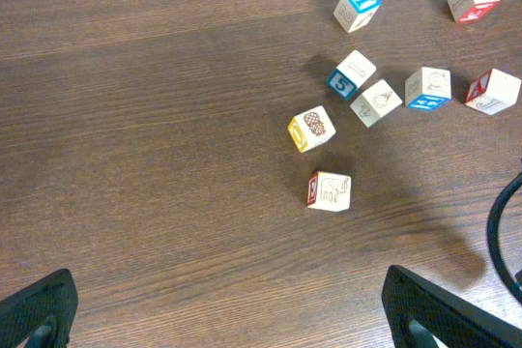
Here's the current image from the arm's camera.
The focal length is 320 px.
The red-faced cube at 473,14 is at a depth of three hundred fifty-five millimetres.
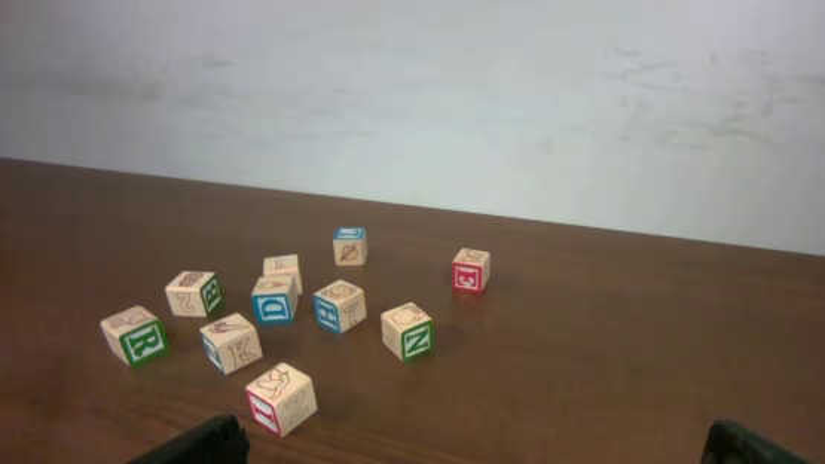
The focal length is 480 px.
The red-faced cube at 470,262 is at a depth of four hundred sixty-three millimetres.
